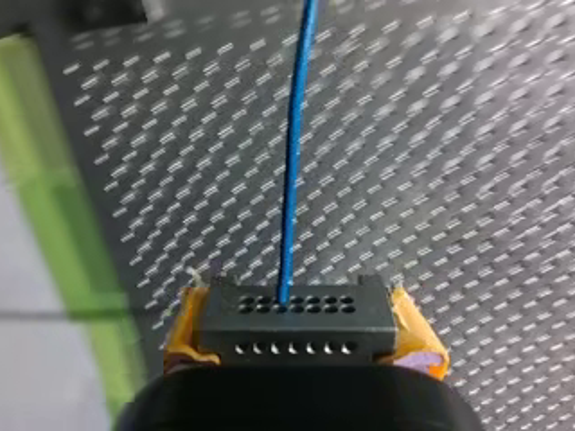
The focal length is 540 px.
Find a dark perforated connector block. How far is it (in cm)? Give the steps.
Position in the image: (331, 327)
Opposite edges: (200, 320), (392, 320)
Size in the image = 392 - 200 = 192 px
Actual size ≈ 4.0 cm
Distance = focal length × actual size / size in the image = 540 × 4.0 / 192 = 11.2 cm
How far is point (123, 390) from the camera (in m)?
0.46
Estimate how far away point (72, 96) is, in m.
0.35
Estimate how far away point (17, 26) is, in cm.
33.0
